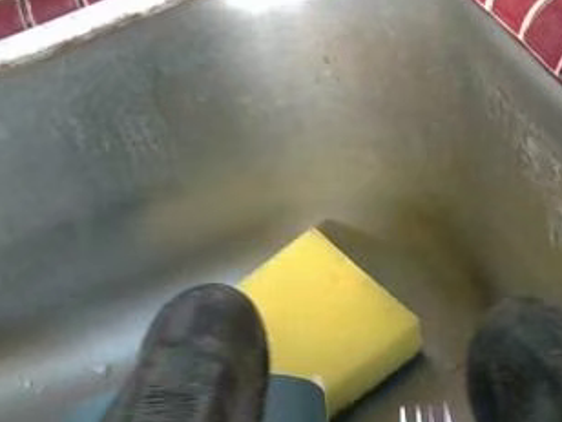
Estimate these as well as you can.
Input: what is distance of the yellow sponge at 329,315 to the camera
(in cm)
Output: 27.6
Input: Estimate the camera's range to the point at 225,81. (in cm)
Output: 26.4
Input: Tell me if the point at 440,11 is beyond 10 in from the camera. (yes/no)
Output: no
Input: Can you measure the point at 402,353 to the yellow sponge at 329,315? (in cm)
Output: 3.1
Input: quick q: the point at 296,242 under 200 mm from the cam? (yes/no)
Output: no
